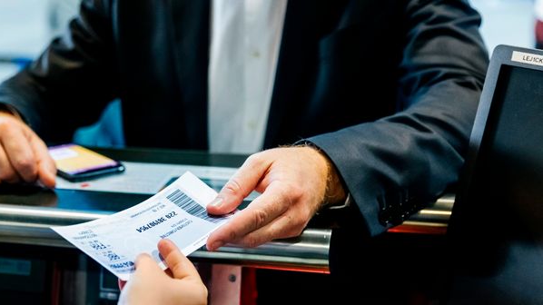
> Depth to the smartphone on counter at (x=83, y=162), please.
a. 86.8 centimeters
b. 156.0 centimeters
b
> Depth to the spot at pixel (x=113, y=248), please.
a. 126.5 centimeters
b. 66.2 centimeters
a
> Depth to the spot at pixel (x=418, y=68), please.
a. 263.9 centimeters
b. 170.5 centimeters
b
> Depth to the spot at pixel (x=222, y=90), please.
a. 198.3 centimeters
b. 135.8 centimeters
a
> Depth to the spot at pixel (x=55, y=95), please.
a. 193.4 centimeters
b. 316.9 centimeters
a
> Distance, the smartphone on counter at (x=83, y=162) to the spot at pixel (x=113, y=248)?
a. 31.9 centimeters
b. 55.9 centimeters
a
